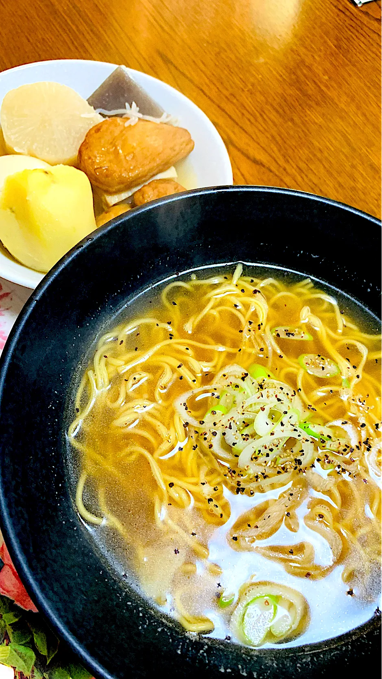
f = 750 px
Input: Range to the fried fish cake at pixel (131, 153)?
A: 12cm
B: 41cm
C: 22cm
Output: B
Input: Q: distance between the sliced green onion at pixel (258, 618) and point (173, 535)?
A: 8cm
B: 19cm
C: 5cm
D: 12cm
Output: C
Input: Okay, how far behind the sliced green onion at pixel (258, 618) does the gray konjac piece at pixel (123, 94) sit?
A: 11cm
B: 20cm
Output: A
